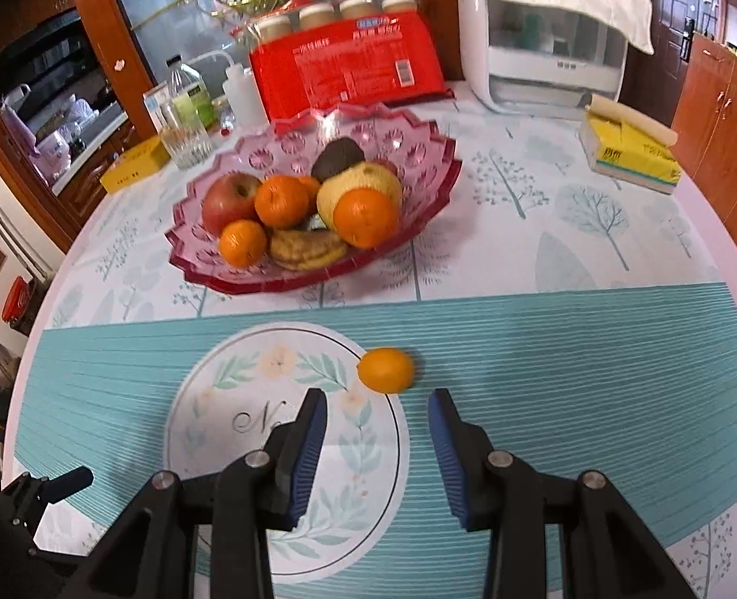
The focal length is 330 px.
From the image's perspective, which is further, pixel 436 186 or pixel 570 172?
pixel 570 172

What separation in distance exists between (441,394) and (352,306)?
16.5 cm

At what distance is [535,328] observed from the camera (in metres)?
0.225

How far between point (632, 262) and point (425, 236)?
214 mm

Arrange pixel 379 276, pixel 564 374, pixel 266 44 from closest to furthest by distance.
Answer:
pixel 564 374 → pixel 379 276 → pixel 266 44

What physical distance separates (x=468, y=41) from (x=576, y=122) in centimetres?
21.8

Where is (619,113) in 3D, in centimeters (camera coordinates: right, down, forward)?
(31.5, -24.2, 26.6)

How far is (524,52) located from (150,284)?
571mm

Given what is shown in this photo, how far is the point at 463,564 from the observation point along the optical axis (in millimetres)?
145

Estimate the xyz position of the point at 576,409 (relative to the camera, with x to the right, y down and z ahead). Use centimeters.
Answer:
(14.7, 7.6, 18.5)

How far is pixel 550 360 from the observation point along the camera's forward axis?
0.688ft

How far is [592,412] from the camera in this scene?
18.1 cm

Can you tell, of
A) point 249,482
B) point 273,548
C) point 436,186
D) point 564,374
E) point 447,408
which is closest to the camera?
point 249,482

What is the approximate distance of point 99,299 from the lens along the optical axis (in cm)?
33.9

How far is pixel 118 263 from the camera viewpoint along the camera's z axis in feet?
1.223

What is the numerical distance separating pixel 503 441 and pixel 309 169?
341mm

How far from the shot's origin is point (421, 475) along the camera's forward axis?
7.26 inches

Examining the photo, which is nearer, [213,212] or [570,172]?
[213,212]

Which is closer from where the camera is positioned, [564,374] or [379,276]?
[564,374]

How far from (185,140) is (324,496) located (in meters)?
0.554

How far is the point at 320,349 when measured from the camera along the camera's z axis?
24.6 cm

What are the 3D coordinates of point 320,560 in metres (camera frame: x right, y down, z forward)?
(-0.033, 0.170, 0.160)

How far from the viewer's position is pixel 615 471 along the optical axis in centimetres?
15.3
